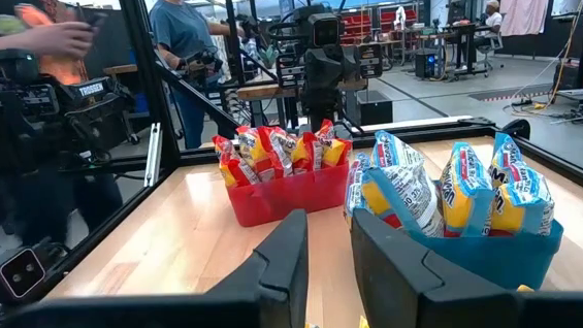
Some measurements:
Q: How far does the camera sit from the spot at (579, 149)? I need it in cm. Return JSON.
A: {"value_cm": 250}
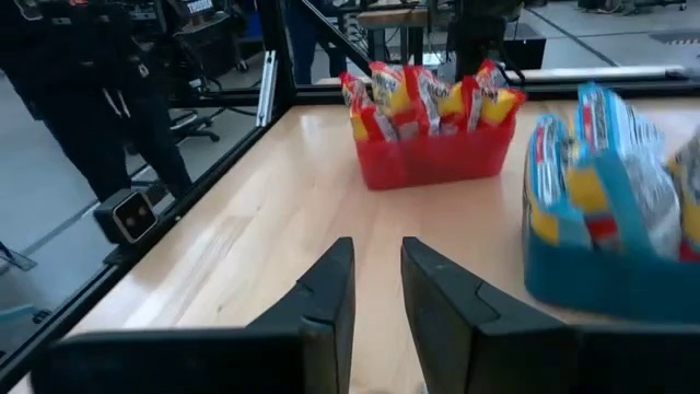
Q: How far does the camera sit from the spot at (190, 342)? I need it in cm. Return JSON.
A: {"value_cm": 4}
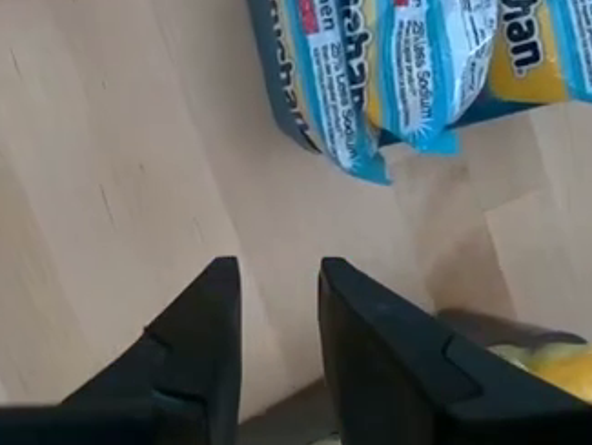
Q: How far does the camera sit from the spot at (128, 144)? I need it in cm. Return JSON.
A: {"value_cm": 30}
